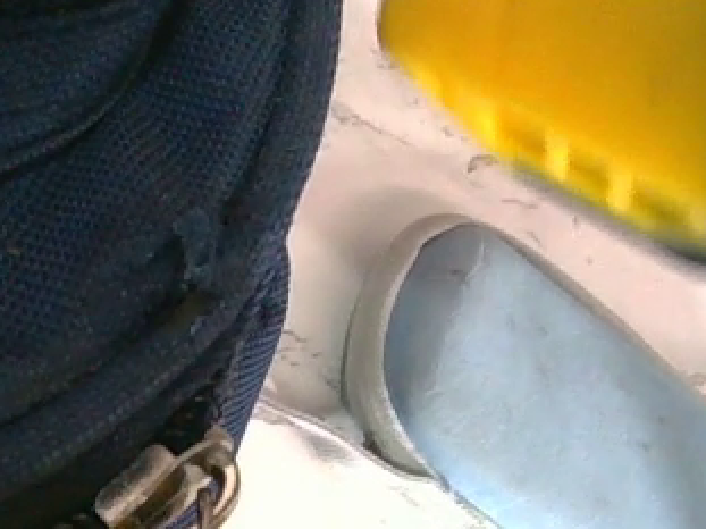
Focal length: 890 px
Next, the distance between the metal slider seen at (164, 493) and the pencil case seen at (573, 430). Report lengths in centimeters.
Estimated: 19.4cm.

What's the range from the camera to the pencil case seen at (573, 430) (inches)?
Roughly 10.3in.

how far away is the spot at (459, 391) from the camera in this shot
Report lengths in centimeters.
It's roughly 23.9cm from the lens.

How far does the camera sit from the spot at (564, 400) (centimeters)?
26.2cm or so.

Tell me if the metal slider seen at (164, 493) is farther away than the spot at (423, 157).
No.

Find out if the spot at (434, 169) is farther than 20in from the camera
No.

